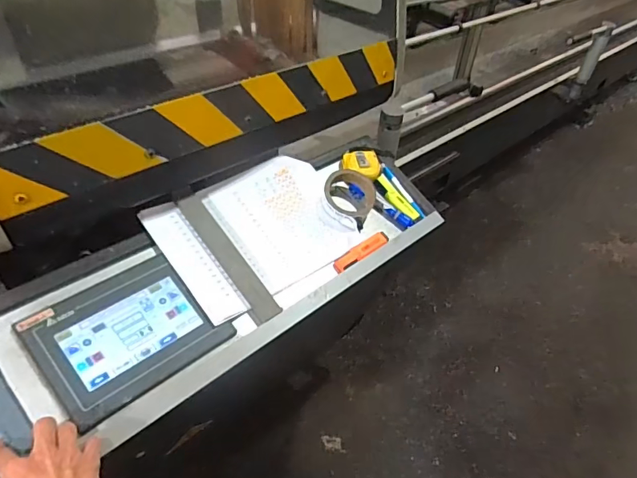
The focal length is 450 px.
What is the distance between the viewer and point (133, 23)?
3.434 feet

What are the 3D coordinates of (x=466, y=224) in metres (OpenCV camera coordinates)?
(0.805, -0.075, 2.373)

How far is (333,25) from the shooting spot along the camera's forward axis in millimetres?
1009

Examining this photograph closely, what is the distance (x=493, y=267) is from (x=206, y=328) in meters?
1.750

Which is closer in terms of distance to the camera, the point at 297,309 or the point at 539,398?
the point at 297,309

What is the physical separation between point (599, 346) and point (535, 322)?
274mm

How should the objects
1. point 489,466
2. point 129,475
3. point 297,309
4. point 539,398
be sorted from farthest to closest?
point 539,398
point 489,466
point 129,475
point 297,309

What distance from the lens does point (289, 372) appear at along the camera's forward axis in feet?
5.353

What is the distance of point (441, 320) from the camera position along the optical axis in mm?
1870

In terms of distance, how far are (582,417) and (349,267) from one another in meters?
1.335

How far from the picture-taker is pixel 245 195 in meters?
0.767

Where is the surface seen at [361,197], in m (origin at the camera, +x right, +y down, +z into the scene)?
(0.082, -0.076, 0.833)

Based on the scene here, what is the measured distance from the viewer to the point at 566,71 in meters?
2.249

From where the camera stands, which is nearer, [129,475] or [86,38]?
[86,38]

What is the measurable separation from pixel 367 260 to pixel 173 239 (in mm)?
305

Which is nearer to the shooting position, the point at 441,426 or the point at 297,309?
the point at 297,309

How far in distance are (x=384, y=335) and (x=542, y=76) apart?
156.5 centimetres

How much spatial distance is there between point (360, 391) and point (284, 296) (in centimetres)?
105.6

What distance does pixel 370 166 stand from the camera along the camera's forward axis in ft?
2.762

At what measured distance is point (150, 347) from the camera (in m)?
0.612

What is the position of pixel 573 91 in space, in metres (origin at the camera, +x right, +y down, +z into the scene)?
(1.331, -0.763, 2.257)

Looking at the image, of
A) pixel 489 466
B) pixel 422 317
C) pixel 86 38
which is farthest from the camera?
pixel 422 317

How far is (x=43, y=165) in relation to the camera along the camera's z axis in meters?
0.563
